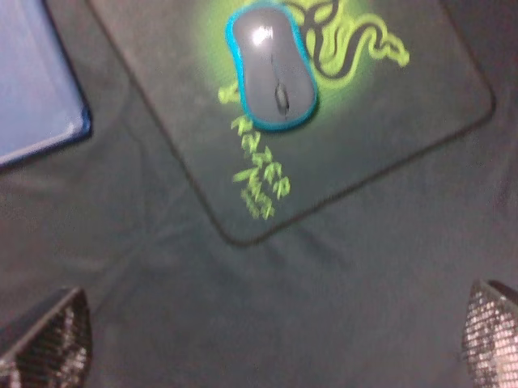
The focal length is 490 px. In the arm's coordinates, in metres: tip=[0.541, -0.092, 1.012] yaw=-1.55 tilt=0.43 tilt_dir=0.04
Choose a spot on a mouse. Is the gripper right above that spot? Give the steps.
Mouse: pixel (276, 78)
Where the gripper would land: (265, 246)
Gap right in the image ≈ 0.009 m
Gap up in the image ≈ 0.126 m
Image right, in the arm's axes = (cos(yaw), sin(yaw)) = (cos(-1.55), sin(-1.55)) = (0.021, -1.000)
Image up, in the arm's axes = (-sin(yaw), cos(yaw)) = (1.000, 0.021)
Move = gap right × image right + gap up × image up = 0.009 × (0.021, -1.000) + 0.126 × (1.000, 0.021) = (0.126, -0.006) m
Target = tip + move = (0.541, -0.092) + (0.126, -0.006) = (0.667, -0.098) m
Length of the move = √(0.126² + (-0.006)²) = 0.126 m
Lined up (within 0.02 m)? 0.126 ≥ 0.02, so no
